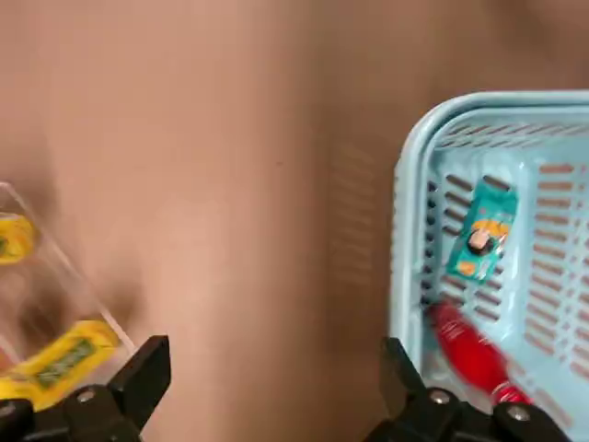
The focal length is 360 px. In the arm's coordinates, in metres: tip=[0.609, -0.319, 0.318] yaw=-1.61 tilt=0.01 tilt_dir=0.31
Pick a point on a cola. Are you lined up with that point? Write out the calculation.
Cola: pixel (465, 350)
Where the gripper would land: (295, 237)
Gap right in the picture ~ 0.186 m
Gap up in the picture ~ -0.112 m
Picture right, in the arm's axes = (cos(yaw), sin(yaw)) = (cos(-1.61), sin(-1.61)) = (-0.039, -0.999)
Picture up, in the arm's axes = (-sin(yaw), cos(yaw)) = (0.999, -0.039)
Move = gap right * picture right + gap up * picture up = 0.186 * (-0.039, -0.999) + (-0.112) * (0.999, -0.039) = (-0.119, -0.181) m
Goal = tip + move = (0.609, -0.319) + (-0.119, -0.181) = (0.490, -0.500) m
Distance to move = sqrt((-0.119)**2 + (-0.181)**2) = 0.217 m
Lined up (within 0.02 m)? 0.217 >= 0.02, so no
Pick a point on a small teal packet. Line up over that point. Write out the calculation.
Small teal packet: pixel (480, 240)
Where the gripper would land: (295, 237)
Gap right in the picture ~ 0.222 m
Gap up in the picture ~ 0.000 m
Picture right, in the arm's axes = (cos(yaw), sin(yaw)) = (cos(-1.61), sin(-1.61)) = (-0.039, -0.999)
Picture up, in the arm's axes = (-sin(yaw), cos(yaw)) = (0.999, -0.039)
Move = gap right * picture right + gap up * picture up = 0.222 * (-0.039, -0.999) + 0.000 * (0.999, -0.039) = (-0.009, -0.222) m
Goal = tip + move = (0.609, -0.319) + (-0.009, -0.222) = (0.600, -0.541) m
Distance to move = sqrt((-0.009)**2 + (-0.222)**2) = 0.222 m
Lined up before moving (within 0.02 m)? 0.222 >= 0.02, so no
